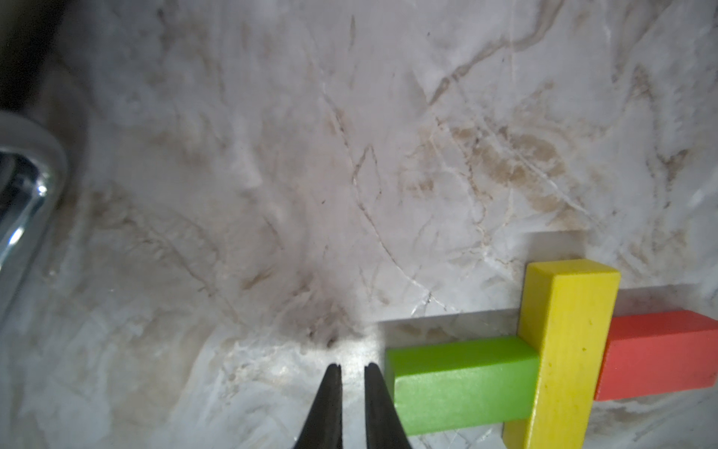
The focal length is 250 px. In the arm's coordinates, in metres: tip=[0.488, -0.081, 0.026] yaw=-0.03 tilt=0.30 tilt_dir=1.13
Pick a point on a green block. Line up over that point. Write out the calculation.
Green block: at (465, 384)
Going straight down, the gripper lands at: (351, 355)
Gap right in the image ≈ 0.044 m
Gap up in the image ≈ -0.006 m
Image right, in the arm's axes = (cos(yaw), sin(yaw)) = (cos(-0.03), sin(-0.03)) = (1.000, -0.030)
Image up, in the arm's axes = (-sin(yaw), cos(yaw)) = (0.030, 1.000)
Move = gap right * image right + gap up * image up = 0.044 * (1.000, -0.030) + (-0.006) * (0.030, 1.000) = (0.044, -0.007) m
New position = tip + move = (0.488, -0.081) + (0.044, -0.007) = (0.532, -0.088) m
Length of the move = sqrt(0.044^2 + (-0.007)^2) = 0.045 m
Lined up to begin with (within 0.02 m)? 0.045 >= 0.02, so no
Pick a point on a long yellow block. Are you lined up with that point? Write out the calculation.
Long yellow block: at (569, 289)
Going straight down, the gripper lands at: (351, 355)
Gap right in the image ≈ 0.082 m
Gap up in the image ≈ 0.030 m
Image right, in the arm's axes = (cos(yaw), sin(yaw)) = (cos(-0.03), sin(-0.03)) = (1.000, -0.030)
Image up, in the arm's axes = (-sin(yaw), cos(yaw)) = (0.030, 1.000)
Move = gap right * image right + gap up * image up = 0.082 * (1.000, -0.030) + 0.030 * (0.030, 1.000) = (0.083, 0.028) m
New position = tip + move = (0.488, -0.081) + (0.083, 0.028) = (0.571, -0.053) m
Length of the move = sqrt(0.083^2 + 0.028^2) = 0.088 m
Lined up (within 0.02 m)? 0.088 >= 0.02, so no
